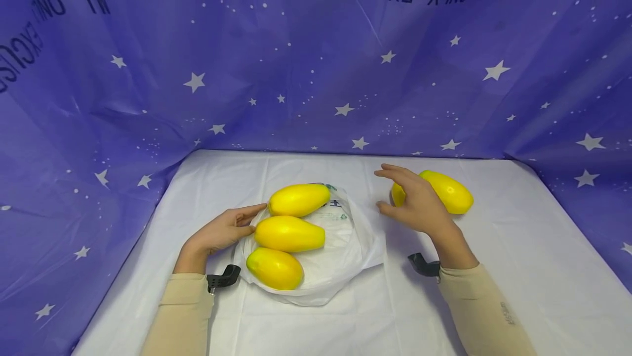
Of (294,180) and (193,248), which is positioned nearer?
(193,248)

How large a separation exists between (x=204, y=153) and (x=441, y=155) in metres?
0.690

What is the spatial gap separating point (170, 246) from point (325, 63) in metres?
0.523

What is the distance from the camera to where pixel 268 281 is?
1.322 ft

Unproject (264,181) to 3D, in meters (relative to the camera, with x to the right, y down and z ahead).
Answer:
(-0.142, 0.010, 0.620)

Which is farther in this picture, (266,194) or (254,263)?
(266,194)

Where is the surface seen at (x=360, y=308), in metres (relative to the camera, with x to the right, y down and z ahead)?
(0.079, 0.264, 0.424)

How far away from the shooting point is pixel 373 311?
16.56 inches

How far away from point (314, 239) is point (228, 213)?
0.574 feet

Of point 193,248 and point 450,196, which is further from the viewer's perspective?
point 450,196

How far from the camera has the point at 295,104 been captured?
522mm

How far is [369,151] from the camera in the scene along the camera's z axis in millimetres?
659

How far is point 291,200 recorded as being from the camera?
1.644 ft

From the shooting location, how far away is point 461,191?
1.698 ft

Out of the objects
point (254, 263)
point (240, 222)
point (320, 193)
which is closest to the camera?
point (254, 263)

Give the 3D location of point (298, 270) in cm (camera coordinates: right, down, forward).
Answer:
(-3.4, 18.7, 42.5)

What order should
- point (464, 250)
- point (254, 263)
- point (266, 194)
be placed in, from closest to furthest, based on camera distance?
point (464, 250), point (254, 263), point (266, 194)

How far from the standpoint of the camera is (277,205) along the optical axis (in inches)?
19.37

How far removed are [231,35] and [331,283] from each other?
1.690ft

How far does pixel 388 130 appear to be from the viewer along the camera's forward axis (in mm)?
599

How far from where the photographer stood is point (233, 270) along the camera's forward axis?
422 mm

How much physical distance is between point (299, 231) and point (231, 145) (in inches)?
14.71

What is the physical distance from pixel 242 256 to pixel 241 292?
0.071 metres
